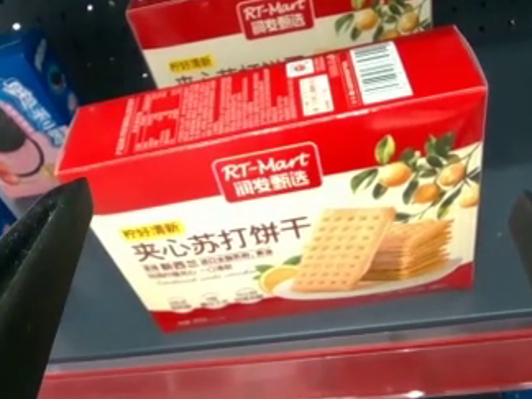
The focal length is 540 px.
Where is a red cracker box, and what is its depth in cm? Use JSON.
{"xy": [281, 174], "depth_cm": 25.5}
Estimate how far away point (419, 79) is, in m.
0.240
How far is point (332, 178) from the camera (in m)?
0.256
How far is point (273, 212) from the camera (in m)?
0.273
